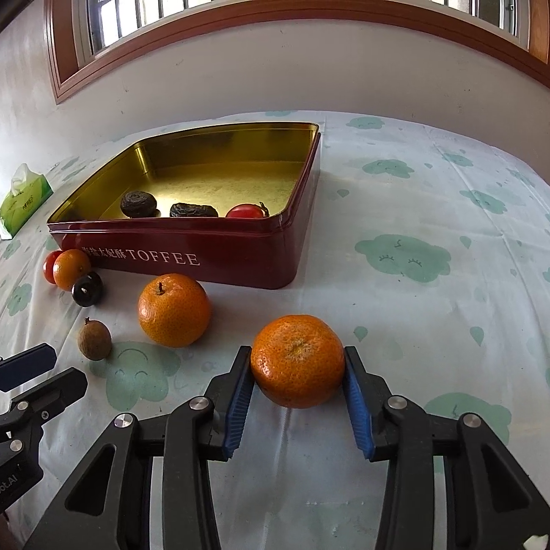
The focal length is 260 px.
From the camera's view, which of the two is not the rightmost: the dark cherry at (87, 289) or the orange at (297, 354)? The dark cherry
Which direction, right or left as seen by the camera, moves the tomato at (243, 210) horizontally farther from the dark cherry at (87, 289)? Right
